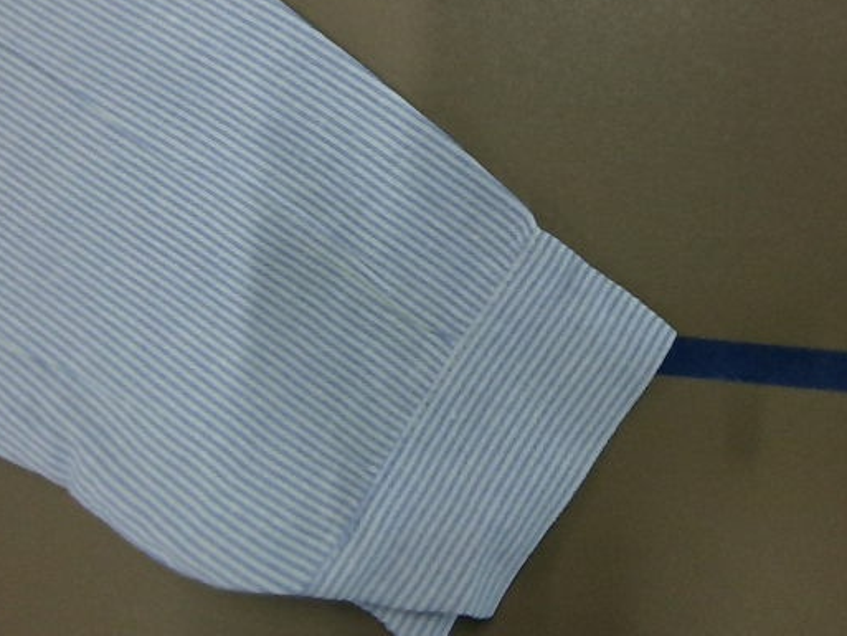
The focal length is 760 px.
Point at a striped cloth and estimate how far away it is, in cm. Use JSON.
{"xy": [258, 318], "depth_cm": 19.9}
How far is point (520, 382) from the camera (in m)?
0.19
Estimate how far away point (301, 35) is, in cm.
19.9
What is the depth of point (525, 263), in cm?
19.3
